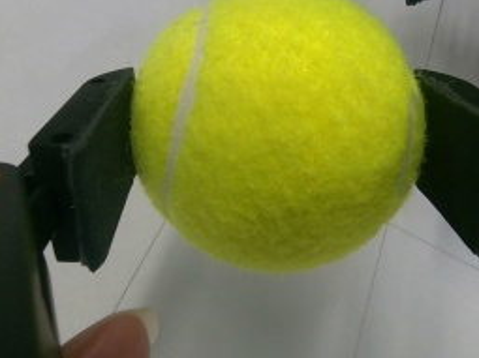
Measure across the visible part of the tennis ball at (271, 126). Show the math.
True size ≈ 6.0 cm
Endpoints: (132, 126), (423, 126)
Size in the image = 423 - 132 = 291 px
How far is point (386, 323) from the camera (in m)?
0.172
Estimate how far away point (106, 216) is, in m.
0.082
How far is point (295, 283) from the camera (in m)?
0.171
